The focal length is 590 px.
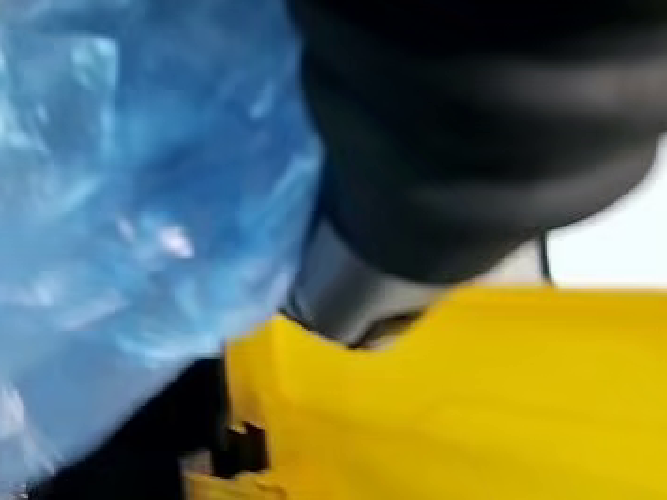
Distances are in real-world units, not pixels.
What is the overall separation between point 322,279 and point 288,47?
0.036m

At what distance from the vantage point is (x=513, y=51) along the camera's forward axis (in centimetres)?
5.4

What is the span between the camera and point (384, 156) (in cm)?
6.9

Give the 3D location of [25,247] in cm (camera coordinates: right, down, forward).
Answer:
(-4.5, 0.0, 8.1)

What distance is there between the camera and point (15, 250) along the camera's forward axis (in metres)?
0.081

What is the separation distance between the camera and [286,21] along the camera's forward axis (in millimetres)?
77

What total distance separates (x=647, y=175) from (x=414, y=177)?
0.026m

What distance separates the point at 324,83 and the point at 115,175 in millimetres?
33

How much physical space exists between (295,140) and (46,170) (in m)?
0.036

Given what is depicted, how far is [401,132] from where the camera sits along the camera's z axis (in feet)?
0.213

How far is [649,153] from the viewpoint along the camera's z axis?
0.223ft

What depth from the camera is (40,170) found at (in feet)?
0.253

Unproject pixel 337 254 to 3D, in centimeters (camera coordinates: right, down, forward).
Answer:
(0.0, 0.1, 8.9)

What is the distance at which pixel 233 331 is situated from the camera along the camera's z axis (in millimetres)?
98

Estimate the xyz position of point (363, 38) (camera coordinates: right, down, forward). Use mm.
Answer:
(3, -22, 59)

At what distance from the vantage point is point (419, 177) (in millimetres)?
69
